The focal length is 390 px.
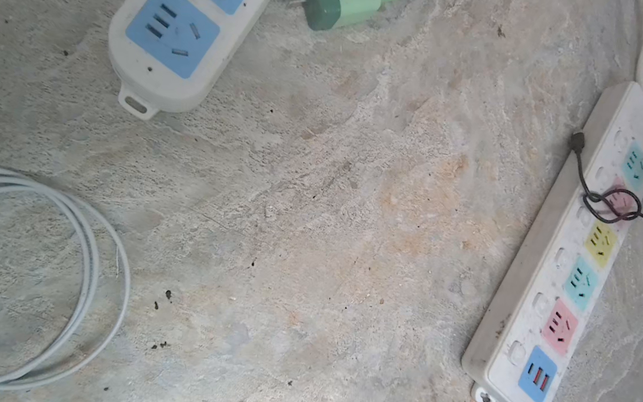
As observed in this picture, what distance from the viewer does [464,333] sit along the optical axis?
298 millimetres

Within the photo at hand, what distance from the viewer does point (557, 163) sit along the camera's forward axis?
1.119 feet

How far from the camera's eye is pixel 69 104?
0.686 ft

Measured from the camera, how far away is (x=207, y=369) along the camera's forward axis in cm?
23.0

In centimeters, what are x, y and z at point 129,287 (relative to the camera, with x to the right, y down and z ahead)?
(-9.9, 4.3, 20.9)

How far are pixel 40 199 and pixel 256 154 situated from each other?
0.111 m

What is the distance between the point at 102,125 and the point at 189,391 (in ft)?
0.478

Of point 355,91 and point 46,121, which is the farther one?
point 355,91

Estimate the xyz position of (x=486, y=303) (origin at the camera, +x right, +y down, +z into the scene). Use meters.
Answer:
(0.136, 0.079, 0.307)

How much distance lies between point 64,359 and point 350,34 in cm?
24.5

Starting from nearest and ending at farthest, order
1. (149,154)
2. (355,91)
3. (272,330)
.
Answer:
(149,154) < (272,330) < (355,91)

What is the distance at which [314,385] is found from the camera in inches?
9.93

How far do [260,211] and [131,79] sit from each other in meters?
0.095

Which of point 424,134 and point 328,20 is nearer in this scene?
point 328,20

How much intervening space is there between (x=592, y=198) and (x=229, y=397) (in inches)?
12.77

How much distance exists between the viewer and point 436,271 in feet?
0.950

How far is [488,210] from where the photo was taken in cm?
30.9

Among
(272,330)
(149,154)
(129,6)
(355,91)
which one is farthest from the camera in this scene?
(355,91)

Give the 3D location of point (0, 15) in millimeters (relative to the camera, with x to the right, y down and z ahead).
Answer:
(-155, -84, 200)

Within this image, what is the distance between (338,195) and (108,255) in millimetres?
137

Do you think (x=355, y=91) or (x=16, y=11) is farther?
(x=355, y=91)

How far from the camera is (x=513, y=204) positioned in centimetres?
32.0

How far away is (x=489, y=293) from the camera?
30.9 centimetres
